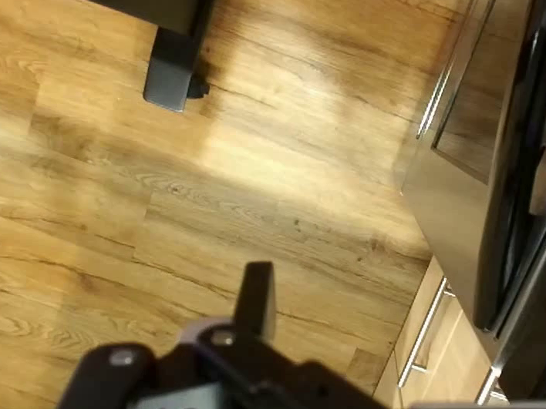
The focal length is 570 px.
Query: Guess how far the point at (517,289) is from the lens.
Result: Close to 29.4 cm.
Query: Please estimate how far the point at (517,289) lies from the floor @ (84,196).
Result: Roughly 106.6 cm.
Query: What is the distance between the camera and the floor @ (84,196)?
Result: Depth: 122.1 cm.
